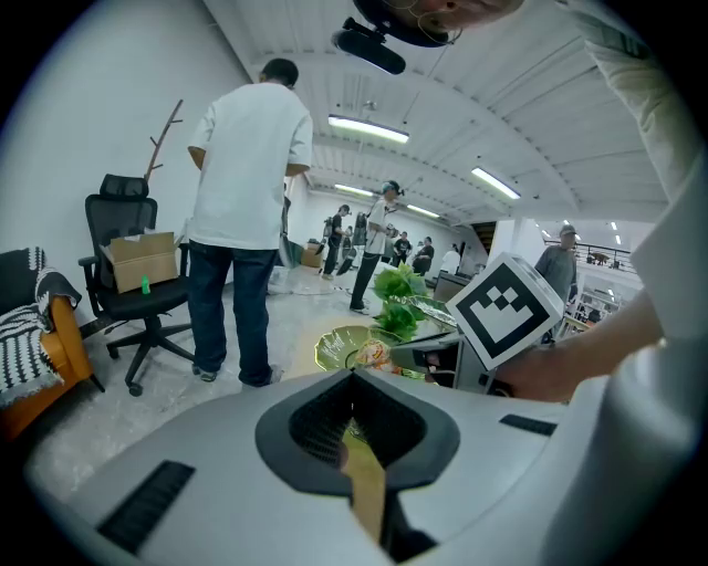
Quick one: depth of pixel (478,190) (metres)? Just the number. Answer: 3.10
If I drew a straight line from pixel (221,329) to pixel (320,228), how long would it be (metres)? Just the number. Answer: 4.88
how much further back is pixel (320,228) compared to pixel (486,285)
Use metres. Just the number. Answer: 5.01
